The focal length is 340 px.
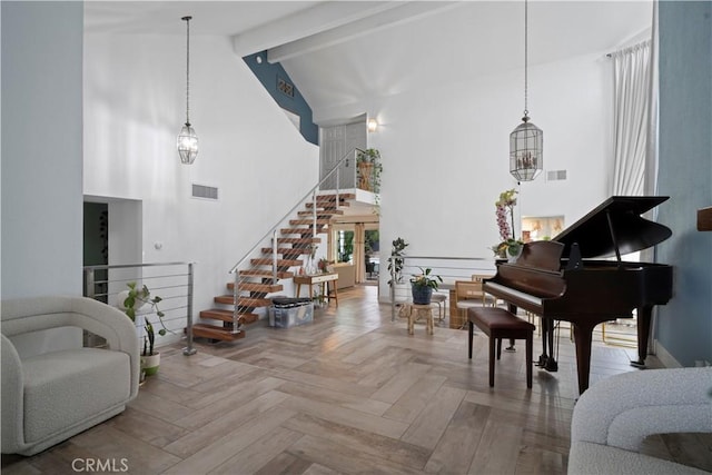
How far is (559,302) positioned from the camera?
2.29 meters

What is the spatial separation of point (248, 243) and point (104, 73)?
291 centimetres

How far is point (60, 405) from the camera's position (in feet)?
6.24

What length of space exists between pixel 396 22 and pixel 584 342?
17.7 feet

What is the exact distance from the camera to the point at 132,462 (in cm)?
180

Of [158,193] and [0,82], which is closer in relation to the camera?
[0,82]

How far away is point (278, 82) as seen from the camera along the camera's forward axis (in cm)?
772

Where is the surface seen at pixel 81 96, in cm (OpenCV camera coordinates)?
(-209, -108, 263)

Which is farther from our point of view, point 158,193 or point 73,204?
point 158,193

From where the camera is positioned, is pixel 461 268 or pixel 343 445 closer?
pixel 343 445

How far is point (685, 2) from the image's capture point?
8.89ft

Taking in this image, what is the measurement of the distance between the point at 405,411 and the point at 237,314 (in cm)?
259

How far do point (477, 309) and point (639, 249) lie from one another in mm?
1396

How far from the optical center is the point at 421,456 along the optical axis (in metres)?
1.82

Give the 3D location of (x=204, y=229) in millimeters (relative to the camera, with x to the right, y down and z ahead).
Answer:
(-2180, -112, 4941)

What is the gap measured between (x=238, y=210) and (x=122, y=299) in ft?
8.93

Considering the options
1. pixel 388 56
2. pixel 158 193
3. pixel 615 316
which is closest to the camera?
pixel 615 316

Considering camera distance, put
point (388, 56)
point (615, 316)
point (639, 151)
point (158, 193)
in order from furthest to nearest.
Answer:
point (388, 56) > point (639, 151) > point (158, 193) > point (615, 316)

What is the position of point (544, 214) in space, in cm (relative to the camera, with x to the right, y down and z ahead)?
(340, -42, 621)

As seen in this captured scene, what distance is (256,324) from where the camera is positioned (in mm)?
5160

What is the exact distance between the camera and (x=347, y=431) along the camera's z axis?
6.82ft

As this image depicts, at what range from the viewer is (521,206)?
640cm

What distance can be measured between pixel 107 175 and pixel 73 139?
1.37m
